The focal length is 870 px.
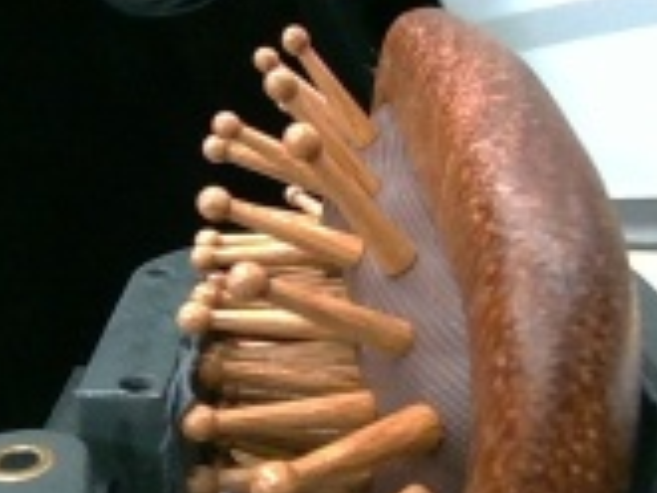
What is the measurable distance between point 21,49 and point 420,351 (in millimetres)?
1351

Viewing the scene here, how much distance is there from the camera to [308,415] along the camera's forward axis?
86 millimetres

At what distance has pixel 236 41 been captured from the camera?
1.533 m

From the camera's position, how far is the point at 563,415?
0.066 meters

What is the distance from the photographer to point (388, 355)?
88mm

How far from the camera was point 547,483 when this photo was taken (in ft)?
0.214

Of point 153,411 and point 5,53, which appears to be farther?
point 5,53

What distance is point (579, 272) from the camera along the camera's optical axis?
0.227 feet

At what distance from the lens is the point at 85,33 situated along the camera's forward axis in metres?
1.380

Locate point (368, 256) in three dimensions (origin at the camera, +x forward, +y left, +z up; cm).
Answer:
(9.6, -0.4, -0.1)

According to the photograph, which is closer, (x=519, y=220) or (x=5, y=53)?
(x=519, y=220)

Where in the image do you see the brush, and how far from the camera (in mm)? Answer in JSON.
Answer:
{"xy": [515, 280], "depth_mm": 70}

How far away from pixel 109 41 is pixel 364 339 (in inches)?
55.38

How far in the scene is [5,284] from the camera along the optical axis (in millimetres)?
1308

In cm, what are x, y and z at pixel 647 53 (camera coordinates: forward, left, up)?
(148.2, -53.7, 32.6)

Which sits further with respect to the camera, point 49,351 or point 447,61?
point 49,351

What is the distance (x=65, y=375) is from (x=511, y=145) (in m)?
1.391

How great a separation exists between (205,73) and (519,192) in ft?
4.870
